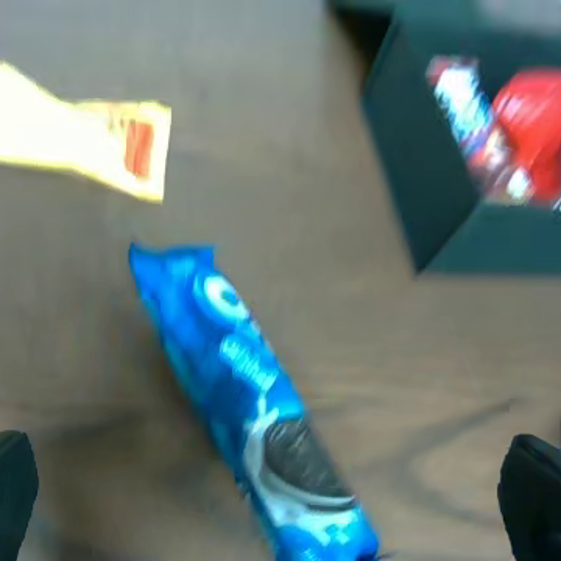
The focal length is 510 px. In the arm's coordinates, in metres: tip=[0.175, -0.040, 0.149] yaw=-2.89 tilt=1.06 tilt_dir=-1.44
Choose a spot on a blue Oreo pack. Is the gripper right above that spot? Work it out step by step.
Blue Oreo pack: at (234, 381)
Spot straight below the gripper: (183, 551)
Offset right in the image ≈ 0.014 m
Offset up in the image ≈ 0.067 m
Image right, in the arm's axes = (cos(yaw), sin(yaw)) = (cos(-2.89), sin(-2.89)) = (-0.969, -0.249)
Image up, in the arm's axes = (-sin(yaw), cos(yaw)) = (0.249, -0.969)
Move = offset right × image right + offset up × image up = 0.014 × (-0.969, -0.249) + 0.067 × (0.249, -0.969) = (0.003, -0.068) m
Target = tip + move = (0.175, -0.040) + (0.003, -0.068) = (0.178, -0.108) m
Length of the move = √(0.003² + (-0.068)²) = 0.068 m
Lined up (within 0.02 m)? 0.068 ≥ 0.02, so no
